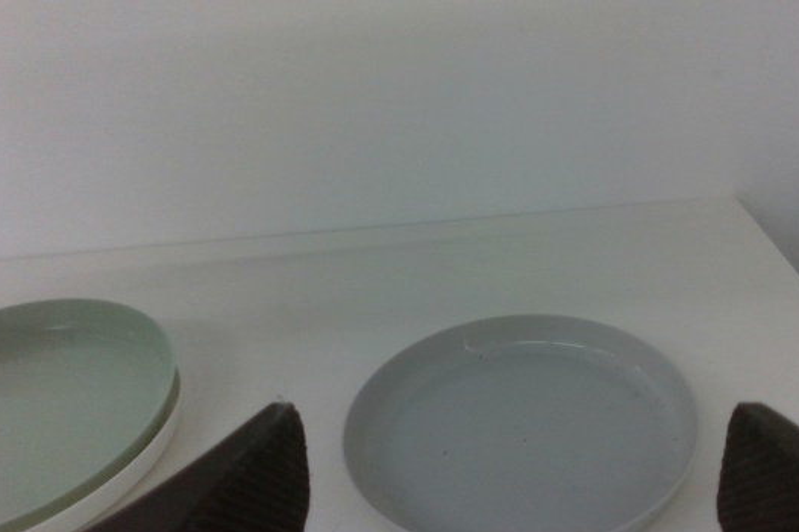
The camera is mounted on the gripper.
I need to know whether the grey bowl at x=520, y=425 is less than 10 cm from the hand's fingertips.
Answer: No
